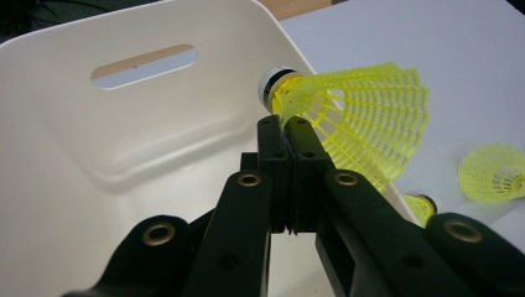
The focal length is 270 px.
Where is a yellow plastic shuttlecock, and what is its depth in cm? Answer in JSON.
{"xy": [490, 177], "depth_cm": 30.1}
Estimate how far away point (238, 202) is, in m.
0.070
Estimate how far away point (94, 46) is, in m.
0.182
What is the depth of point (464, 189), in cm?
29.9
